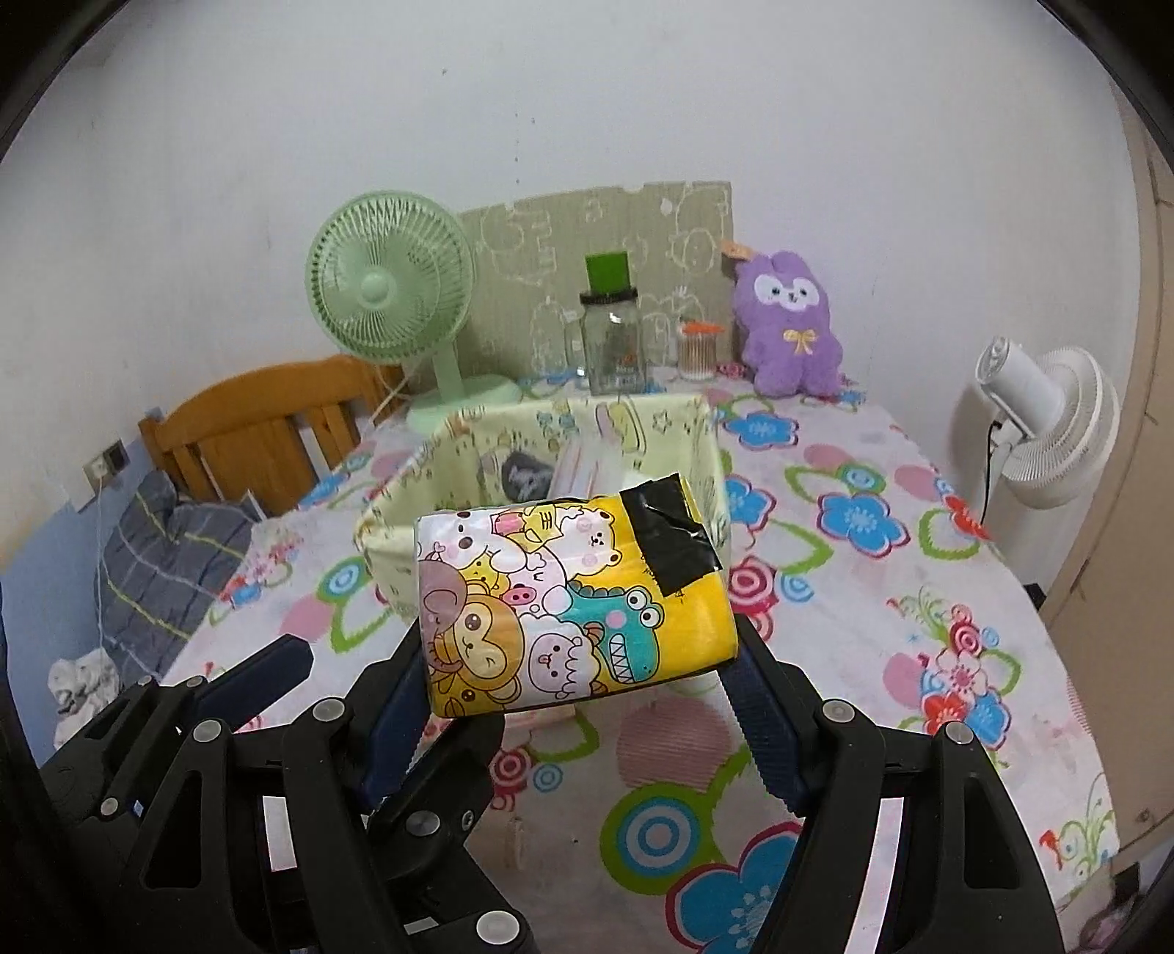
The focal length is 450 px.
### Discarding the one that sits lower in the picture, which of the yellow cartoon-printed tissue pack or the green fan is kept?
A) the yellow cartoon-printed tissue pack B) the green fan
B

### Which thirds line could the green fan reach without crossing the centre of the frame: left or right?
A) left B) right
A

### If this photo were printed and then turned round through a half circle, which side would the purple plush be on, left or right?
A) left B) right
A

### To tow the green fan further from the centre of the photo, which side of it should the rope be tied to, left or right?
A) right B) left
B

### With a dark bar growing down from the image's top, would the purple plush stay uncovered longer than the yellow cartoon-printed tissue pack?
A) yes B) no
B

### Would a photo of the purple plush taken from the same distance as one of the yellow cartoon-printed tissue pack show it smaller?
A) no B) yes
A

